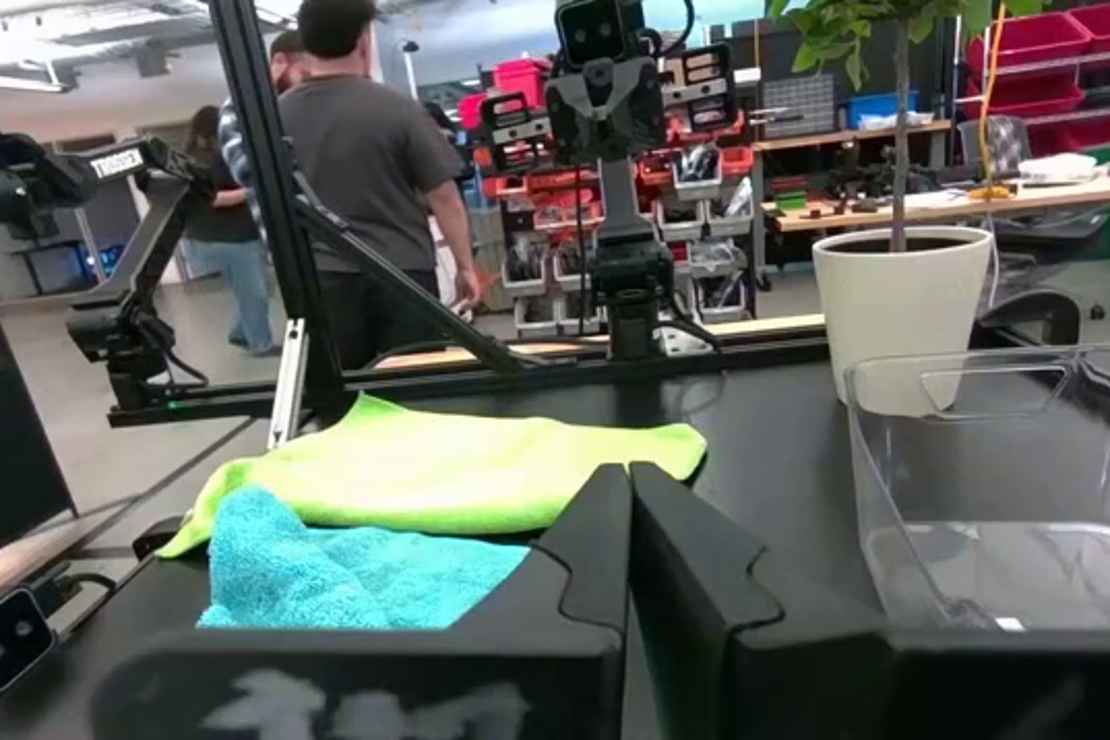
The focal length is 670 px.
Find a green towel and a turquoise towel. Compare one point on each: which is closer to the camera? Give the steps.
Green towel: at (406, 468), depth ≈ 55.8 cm
Turquoise towel: at (387, 579), depth ≈ 41.5 cm
Comparison: 41.5 < 55.8
Closer: turquoise towel
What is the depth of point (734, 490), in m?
0.47
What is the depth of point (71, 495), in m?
2.44
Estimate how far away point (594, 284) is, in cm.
71.5
